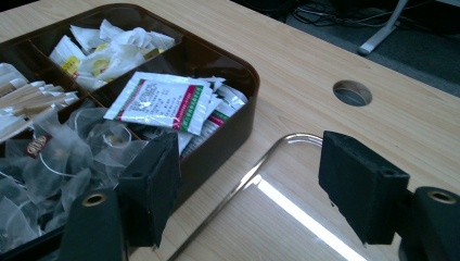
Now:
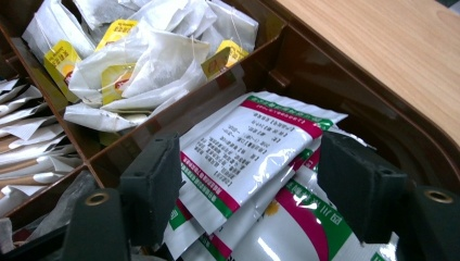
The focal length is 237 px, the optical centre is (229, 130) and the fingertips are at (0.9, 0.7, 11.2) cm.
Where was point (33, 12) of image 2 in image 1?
[53, 47]
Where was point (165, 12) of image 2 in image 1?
[124, 38]
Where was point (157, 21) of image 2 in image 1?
[121, 41]
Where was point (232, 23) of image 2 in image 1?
[161, 40]
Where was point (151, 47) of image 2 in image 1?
[117, 52]
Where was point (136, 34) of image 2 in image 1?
[110, 46]
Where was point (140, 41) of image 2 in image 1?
[112, 49]
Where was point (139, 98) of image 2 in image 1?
[112, 72]
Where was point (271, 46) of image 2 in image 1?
[179, 46]
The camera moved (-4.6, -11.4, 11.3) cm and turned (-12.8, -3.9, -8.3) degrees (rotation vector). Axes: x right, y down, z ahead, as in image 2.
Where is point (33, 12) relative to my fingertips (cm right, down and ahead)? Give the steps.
Same point in image 1: (53, 47)
Lens distortion: small
Without the rotation = (53, 47) rotated by (12.8, 3.9, 8.3) degrees = (76, -39)
Parallax in y = -39 - 12 = -51 px
Pixels from centre = -39 - 130 = -169 px
Depth = (focal length * move down - pixels from centre * move ahead) / parallax = (237 * (-11.4) - (-169) * 11.3) / (-51) = (-2701.8 - (-1909.7)) / (-51) = -792.1 / (-51) = 15.5 cm
Right of the camera: about -13.0 cm
Down from the camera: about -7.8 cm
Offset = (right, down, depth) - fingertips = (-13.0, -7.8, 15.5) - (0.9, 0.7, 11.2) = (-13.9, -8.5, 4.3) cm
Between the fingers? no
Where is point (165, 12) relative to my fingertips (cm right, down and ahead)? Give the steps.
Same point in image 1: (124, 38)
Lens distortion: small
Without the rotation = (124, 38) rotated by (12.8, 3.9, 8.3) degrees = (150, -41)
Parallax in y = -41 - 12 = -53 px
Pixels from centre = -41 - 130 = -171 px
Depth = (focal length * move down - pixels from centre * move ahead) / parallax = (237 * (-11.4) - (-171) * 11.3) / (-53) = (-2701.8 - (-1932.3)) / (-53) = -769.5 / (-53) = 14.5 cm
Right of the camera = (x - centre x) * depth / focal length = (165 - 229) * 14.5 / 237 = -3.9 cm
Down from the camera = (y - centre y) * depth / focal length = (12 - 130) * 14.5 / 237 = -7.2 cm
Offset = (right, down, depth) - fingertips = (-3.9, -7.2, 14.5) - (0.9, 0.7, 11.2) = (-4.8, -7.9, 3.3) cm
Between the fingers? no
